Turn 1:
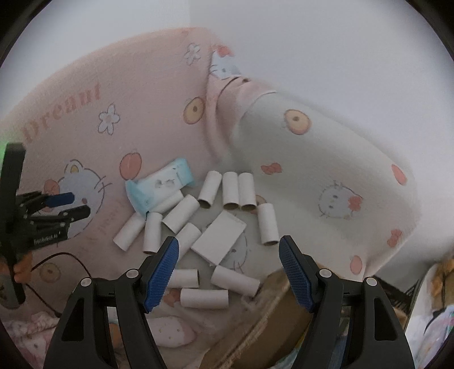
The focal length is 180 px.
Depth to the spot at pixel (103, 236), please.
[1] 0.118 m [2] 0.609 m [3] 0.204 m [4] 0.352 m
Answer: 4
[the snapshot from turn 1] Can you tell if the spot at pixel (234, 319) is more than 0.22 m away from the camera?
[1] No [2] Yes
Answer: 2
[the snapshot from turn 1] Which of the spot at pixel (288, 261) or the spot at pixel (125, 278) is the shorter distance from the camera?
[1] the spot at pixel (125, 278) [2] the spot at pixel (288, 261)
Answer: 1
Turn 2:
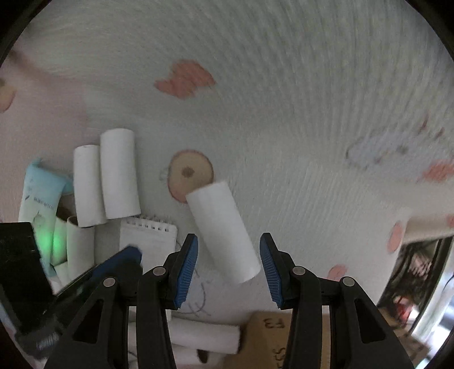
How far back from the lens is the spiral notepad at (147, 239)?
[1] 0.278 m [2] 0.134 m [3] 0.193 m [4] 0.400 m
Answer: 3
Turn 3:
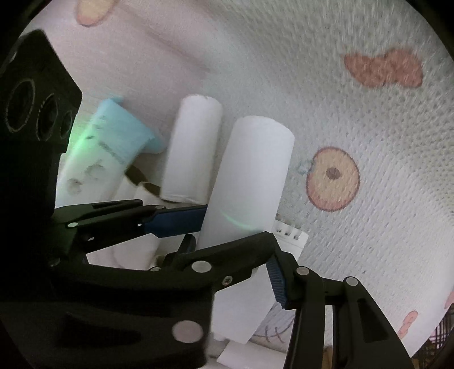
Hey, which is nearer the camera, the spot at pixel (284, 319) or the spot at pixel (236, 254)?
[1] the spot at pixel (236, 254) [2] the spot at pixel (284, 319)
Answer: 1
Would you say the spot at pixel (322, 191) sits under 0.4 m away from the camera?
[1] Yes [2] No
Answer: 1
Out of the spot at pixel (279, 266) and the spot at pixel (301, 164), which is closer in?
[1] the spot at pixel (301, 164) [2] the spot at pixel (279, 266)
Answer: 2
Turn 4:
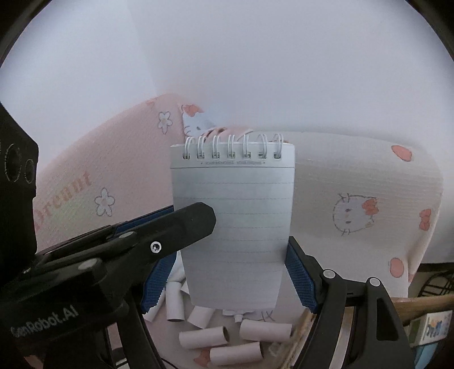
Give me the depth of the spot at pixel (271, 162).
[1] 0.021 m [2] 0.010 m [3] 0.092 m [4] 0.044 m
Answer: 3
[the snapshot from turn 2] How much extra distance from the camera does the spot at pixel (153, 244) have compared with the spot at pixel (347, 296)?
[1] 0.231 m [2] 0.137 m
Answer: 2
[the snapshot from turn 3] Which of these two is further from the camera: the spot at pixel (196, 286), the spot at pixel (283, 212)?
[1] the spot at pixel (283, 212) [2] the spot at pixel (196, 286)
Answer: 1
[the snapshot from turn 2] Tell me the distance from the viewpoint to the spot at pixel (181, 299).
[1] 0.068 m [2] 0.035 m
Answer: 1
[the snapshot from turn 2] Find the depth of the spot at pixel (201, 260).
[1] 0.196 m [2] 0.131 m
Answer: 1
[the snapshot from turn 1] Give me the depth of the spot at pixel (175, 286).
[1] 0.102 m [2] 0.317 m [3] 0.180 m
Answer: 2
